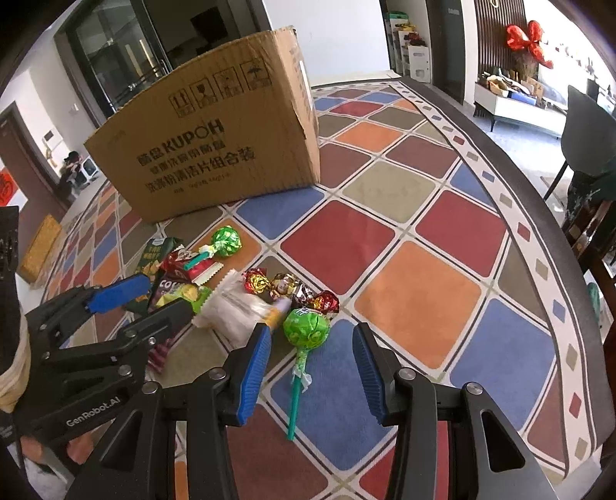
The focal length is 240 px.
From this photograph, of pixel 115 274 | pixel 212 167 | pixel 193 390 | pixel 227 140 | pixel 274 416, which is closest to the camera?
pixel 193 390

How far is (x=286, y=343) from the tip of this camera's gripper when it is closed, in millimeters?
25

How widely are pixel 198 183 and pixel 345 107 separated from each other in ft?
0.90

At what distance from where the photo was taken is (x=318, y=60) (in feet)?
3.13

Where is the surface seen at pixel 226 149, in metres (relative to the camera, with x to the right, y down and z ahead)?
(-0.072, -0.099, 0.176)

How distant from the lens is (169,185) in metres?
0.21

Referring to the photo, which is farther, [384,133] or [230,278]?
[384,133]

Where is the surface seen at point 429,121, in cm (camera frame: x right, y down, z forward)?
(16.6, -20.2, 25.9)

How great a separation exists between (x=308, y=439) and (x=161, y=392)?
8.4 centimetres

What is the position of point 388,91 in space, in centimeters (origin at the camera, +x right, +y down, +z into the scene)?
(15.1, -34.0, 35.5)

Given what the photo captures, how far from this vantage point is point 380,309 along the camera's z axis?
14.1 cm

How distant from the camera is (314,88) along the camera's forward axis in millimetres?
442

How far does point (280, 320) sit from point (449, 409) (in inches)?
3.86

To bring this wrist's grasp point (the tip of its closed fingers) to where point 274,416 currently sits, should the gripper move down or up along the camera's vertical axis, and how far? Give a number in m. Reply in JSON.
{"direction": "down", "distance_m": 0.052}

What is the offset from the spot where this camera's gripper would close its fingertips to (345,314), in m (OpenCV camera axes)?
(0.021, -0.006, 0.015)

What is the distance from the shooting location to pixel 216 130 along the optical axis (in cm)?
15.8

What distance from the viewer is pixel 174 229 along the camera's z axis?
0.24 meters

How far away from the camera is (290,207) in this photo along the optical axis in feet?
0.69

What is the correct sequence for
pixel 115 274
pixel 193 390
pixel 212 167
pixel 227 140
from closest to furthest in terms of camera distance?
pixel 193 390
pixel 227 140
pixel 212 167
pixel 115 274

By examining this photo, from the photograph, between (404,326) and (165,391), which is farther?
(404,326)

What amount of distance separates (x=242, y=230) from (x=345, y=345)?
0.14m

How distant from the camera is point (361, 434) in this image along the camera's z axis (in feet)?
0.33

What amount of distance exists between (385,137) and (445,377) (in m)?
0.26

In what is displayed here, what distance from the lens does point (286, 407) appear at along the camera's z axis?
120 mm

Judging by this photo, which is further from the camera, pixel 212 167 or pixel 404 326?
pixel 212 167

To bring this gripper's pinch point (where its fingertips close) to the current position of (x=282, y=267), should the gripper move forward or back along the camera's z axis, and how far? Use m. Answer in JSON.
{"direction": "forward", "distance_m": 0.046}

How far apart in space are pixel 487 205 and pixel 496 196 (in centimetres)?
2.1
